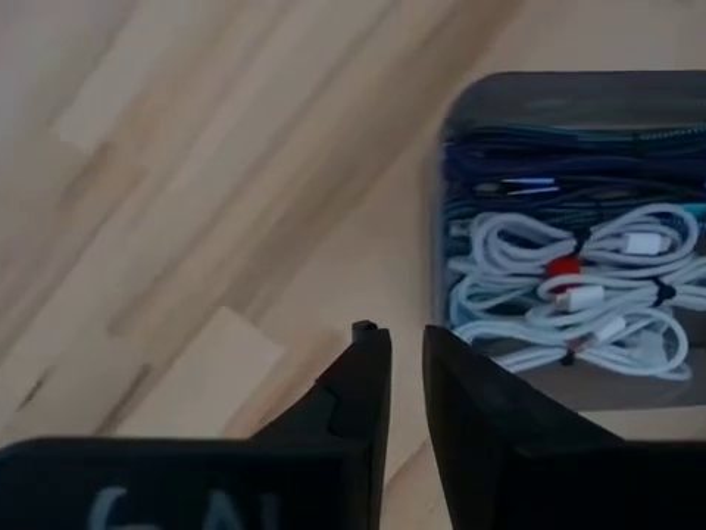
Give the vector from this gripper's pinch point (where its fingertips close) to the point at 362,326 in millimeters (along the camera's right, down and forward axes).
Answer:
(-9, 12, 145)

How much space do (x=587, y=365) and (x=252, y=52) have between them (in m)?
0.247

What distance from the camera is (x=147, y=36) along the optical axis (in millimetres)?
238

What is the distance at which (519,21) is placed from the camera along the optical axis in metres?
0.240

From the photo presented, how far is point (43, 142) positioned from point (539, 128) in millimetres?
250

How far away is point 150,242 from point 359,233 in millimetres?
109

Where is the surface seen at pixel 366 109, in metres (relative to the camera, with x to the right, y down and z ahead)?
(0.007, -0.080, 0.245)

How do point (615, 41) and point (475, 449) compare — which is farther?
point (615, 41)

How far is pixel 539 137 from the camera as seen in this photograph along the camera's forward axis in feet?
0.763

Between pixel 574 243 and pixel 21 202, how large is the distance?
0.281m

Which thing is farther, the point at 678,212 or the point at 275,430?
the point at 678,212

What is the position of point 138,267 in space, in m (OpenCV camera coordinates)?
(-0.112, 0.001, 0.253)

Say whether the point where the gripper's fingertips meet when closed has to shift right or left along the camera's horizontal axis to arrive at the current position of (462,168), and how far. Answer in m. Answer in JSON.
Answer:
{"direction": "right", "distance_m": 0.040}

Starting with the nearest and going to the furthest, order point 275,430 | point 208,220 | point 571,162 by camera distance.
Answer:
point 275,430 < point 571,162 < point 208,220

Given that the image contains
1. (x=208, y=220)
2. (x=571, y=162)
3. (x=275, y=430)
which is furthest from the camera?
(x=208, y=220)

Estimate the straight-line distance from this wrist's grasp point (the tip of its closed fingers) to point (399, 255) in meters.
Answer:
0.149

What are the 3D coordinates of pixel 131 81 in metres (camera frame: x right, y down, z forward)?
(-0.110, -0.091, 0.241)

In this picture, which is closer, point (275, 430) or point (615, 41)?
point (275, 430)

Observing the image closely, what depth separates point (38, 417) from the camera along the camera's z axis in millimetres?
264

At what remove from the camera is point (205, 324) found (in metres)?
0.258

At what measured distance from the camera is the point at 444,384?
0.084m

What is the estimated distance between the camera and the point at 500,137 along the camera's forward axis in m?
0.234

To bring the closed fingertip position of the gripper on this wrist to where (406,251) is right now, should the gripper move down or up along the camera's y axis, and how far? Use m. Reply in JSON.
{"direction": "up", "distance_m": 0.028}

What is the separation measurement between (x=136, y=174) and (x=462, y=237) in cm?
17.1

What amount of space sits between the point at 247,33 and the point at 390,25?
71 mm

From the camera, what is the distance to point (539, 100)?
9.52 inches

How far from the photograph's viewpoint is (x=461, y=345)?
92 mm
